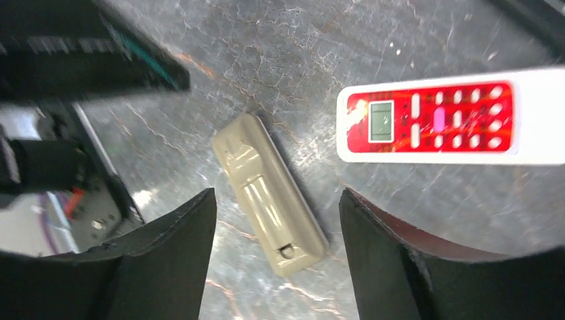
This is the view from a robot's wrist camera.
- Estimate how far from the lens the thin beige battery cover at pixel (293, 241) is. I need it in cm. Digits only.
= 21.6
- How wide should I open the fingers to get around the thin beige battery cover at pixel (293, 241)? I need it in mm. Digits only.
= 48
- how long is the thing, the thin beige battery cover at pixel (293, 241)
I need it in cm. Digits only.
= 12.9
